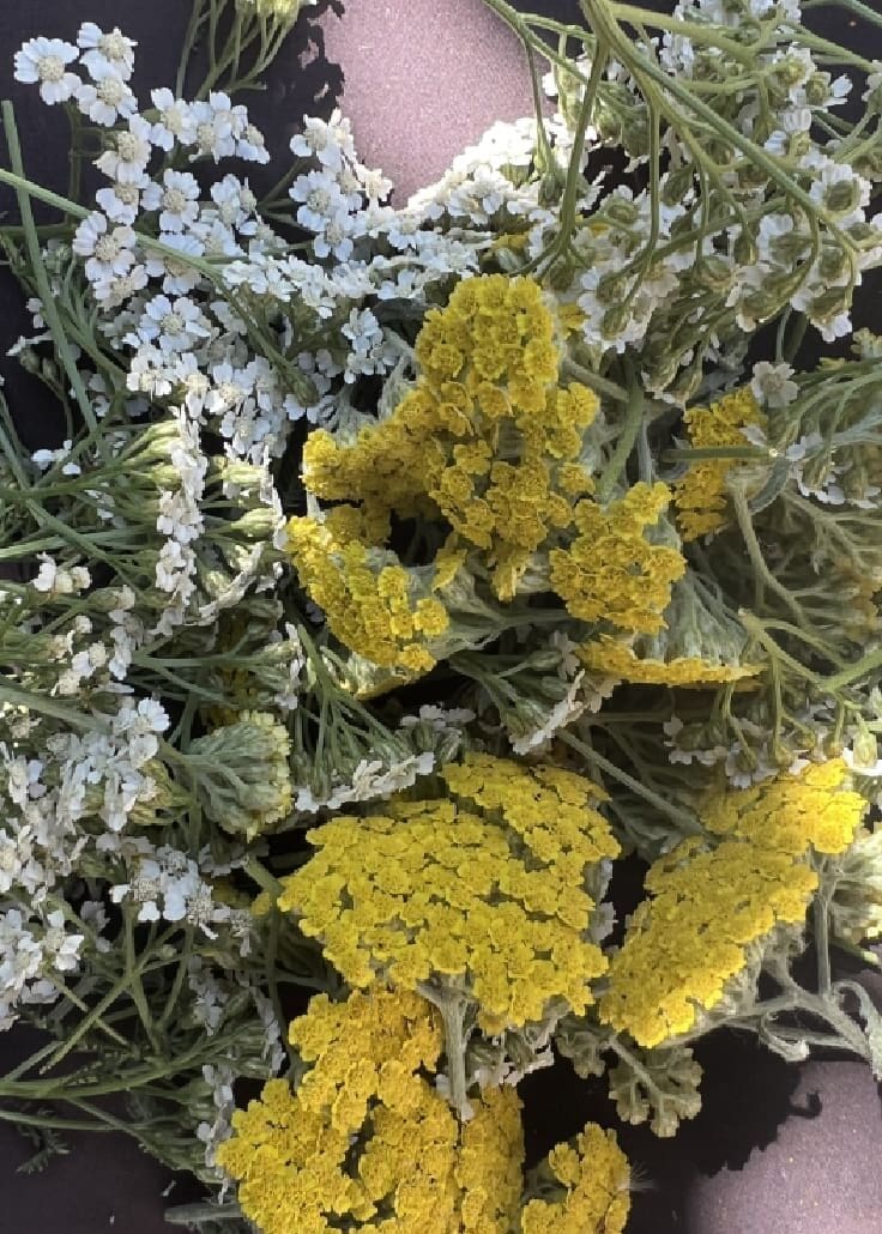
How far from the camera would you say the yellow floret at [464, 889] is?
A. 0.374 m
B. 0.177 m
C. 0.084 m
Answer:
B
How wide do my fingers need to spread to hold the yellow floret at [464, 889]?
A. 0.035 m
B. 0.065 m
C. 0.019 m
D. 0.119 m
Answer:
A
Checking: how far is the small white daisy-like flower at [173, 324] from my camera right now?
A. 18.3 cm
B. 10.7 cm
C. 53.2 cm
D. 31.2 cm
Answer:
A
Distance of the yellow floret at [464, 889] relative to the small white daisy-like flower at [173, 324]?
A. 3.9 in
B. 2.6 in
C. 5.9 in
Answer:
B
